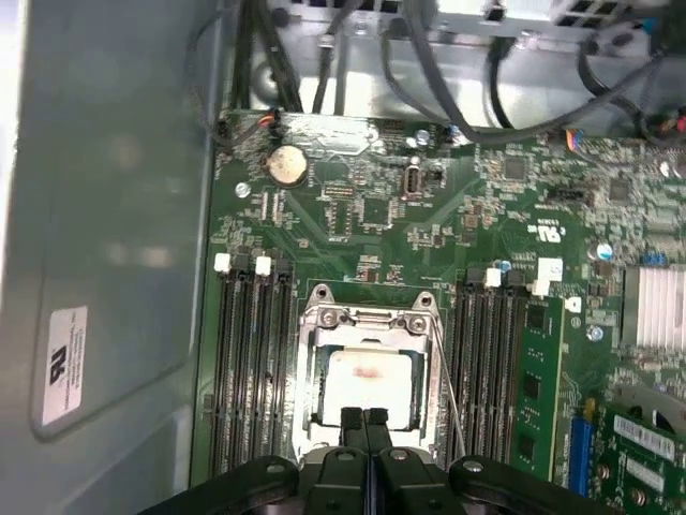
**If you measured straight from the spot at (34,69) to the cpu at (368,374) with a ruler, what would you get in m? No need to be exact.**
Approx. 0.18 m

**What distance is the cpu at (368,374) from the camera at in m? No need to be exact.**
Approx. 0.22 m

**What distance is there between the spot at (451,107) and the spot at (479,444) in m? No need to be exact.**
Approx. 0.17 m

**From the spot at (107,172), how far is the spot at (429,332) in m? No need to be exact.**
Approx. 0.16 m

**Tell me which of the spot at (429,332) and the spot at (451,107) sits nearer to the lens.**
The spot at (451,107)

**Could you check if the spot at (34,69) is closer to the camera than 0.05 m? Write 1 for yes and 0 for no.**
0

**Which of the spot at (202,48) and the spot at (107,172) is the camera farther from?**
The spot at (202,48)

